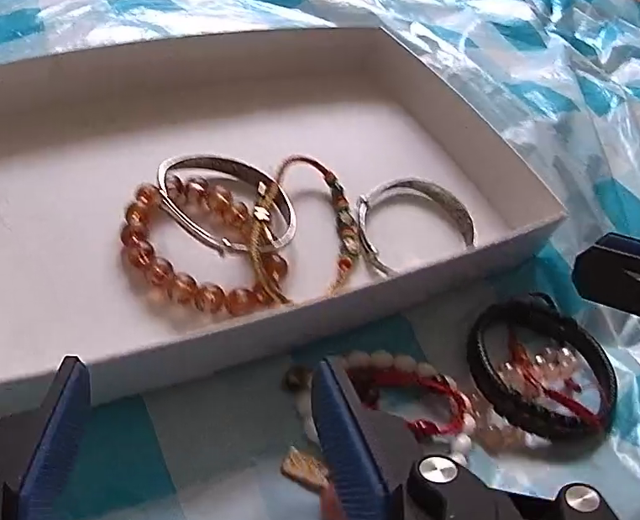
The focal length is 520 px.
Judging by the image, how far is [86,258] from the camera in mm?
199

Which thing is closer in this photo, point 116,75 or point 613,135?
point 116,75

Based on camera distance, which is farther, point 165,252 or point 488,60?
point 488,60

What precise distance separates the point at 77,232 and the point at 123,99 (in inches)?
3.87

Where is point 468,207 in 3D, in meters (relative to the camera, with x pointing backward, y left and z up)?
(-0.282, -0.084, 0.028)

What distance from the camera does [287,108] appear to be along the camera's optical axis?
0.296m

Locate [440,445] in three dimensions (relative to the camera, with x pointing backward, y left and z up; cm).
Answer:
(-18.2, -4.7, -6.8)

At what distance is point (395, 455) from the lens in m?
0.082

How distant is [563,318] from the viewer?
235mm

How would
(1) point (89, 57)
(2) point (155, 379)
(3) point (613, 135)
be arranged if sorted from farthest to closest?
1. (3) point (613, 135)
2. (1) point (89, 57)
3. (2) point (155, 379)

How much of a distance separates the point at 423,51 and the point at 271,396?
0.943 ft

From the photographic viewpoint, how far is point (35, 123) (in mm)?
238

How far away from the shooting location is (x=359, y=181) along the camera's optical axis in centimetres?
27.1

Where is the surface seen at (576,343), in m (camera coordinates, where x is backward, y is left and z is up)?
(-0.231, -0.129, -0.041)

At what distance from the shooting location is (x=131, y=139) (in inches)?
9.80

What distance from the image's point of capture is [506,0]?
51.8 centimetres

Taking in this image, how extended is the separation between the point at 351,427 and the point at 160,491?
90 mm

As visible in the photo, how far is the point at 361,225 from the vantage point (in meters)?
0.244

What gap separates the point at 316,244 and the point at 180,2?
28.9 cm

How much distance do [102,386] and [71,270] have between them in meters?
0.065

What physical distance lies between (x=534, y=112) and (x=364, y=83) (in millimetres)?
118

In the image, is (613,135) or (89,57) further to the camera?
(613,135)

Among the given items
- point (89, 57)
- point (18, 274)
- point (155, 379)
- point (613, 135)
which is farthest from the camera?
point (613, 135)
